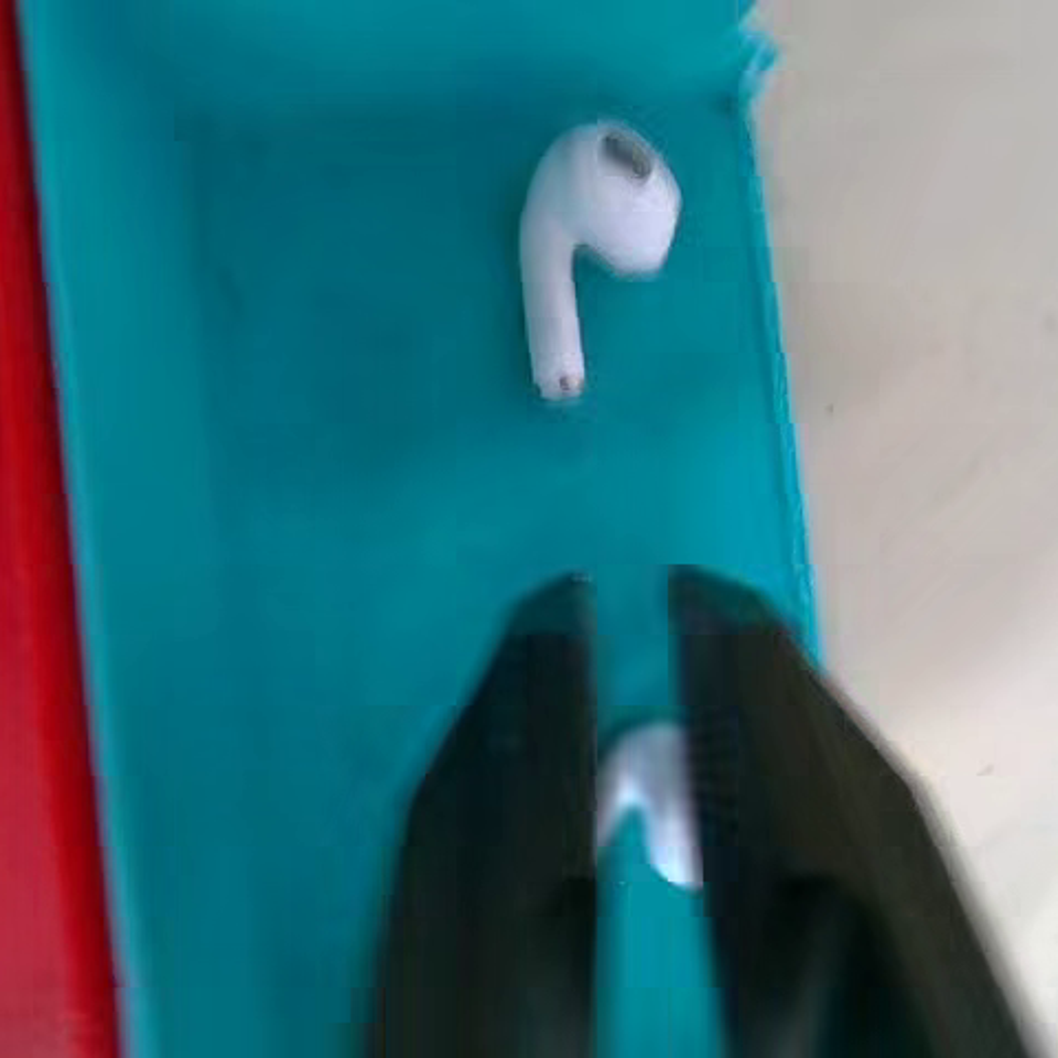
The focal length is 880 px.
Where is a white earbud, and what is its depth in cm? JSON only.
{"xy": [605, 192], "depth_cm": 11.2}
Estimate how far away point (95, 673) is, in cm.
7.9
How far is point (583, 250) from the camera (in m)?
0.118
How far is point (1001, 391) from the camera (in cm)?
15.0
